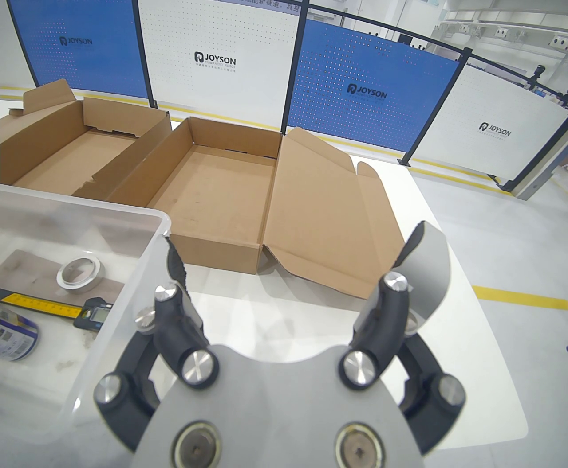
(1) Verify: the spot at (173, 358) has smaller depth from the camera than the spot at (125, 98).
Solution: yes
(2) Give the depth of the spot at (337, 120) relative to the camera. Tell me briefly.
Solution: The spot at (337, 120) sits 223.6 centimeters from the camera.
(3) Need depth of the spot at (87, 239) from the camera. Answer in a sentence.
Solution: Along the camera's viewing axis, the spot at (87, 239) is 27.1 centimeters out.
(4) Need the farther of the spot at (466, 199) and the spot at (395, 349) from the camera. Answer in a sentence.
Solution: Between the spot at (466, 199) and the spot at (395, 349), the more distant from the lens is the spot at (466, 199).
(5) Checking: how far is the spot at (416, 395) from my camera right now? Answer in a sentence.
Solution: Seen from the camera, the spot at (416, 395) lies at a depth of 6.6 centimeters.
